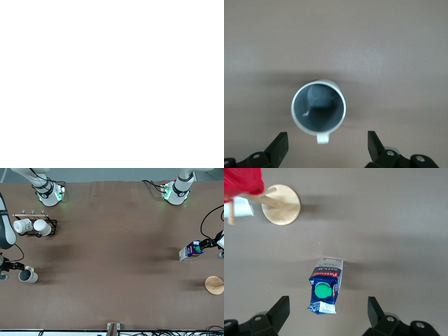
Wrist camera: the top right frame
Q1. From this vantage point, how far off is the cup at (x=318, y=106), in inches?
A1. Approximately 11.7 inches

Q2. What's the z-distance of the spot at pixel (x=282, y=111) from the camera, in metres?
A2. Approximately 0.298 metres

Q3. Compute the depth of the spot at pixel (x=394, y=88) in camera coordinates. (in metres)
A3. Approximately 0.293 metres

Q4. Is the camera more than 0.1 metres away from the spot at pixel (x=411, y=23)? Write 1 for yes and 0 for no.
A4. 1

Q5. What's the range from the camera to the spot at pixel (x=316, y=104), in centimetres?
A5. Approximately 29.6 centimetres

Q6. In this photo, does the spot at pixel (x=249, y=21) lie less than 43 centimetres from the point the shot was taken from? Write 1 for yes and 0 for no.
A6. 1

